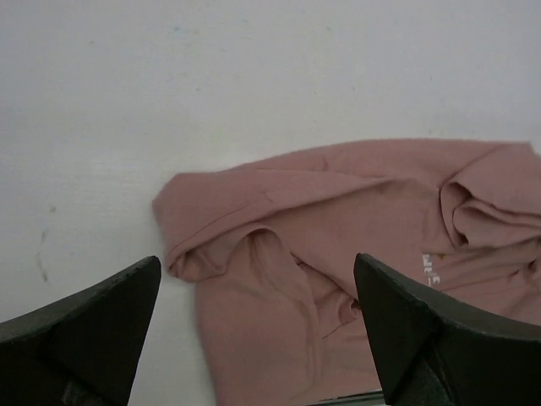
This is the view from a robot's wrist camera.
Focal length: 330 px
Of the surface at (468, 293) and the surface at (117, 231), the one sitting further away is the surface at (468, 293).
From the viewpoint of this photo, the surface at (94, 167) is 284 mm away.
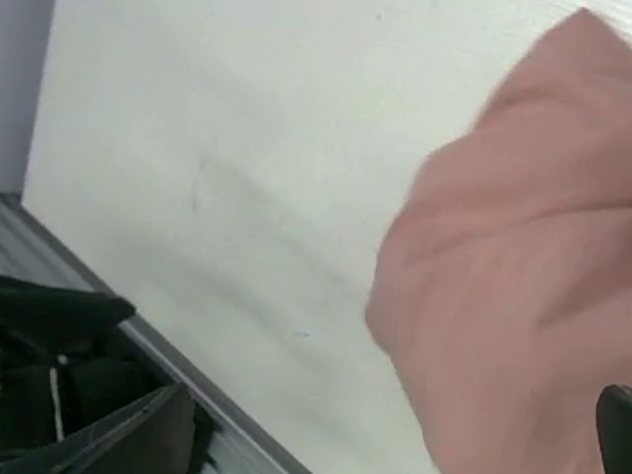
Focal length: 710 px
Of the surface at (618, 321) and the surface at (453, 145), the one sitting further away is the surface at (453, 145).
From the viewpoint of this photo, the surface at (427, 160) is 387 mm away.
